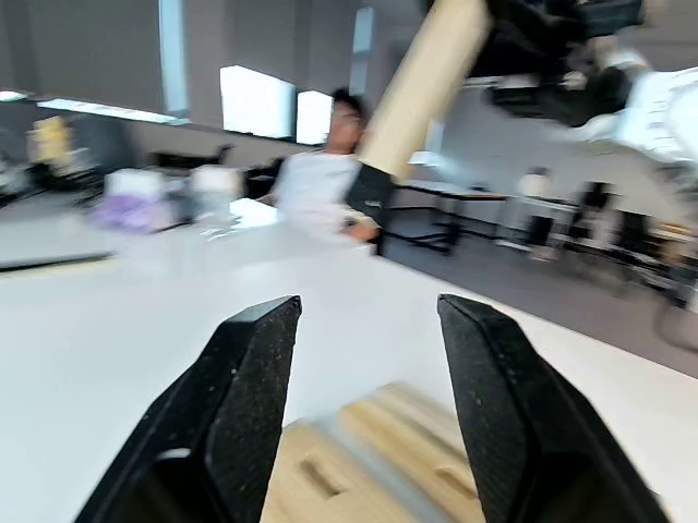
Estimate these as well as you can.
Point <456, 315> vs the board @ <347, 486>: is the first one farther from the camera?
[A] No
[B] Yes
[A]

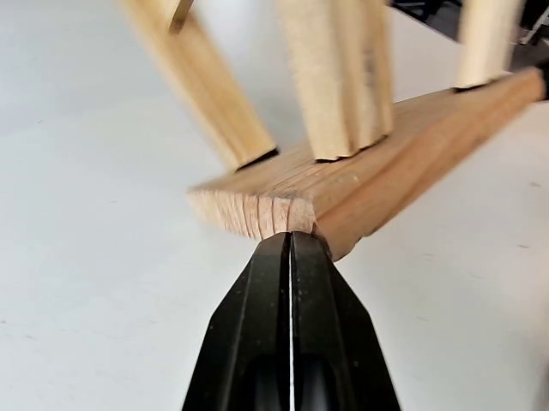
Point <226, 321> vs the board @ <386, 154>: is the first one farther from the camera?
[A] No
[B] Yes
[A]

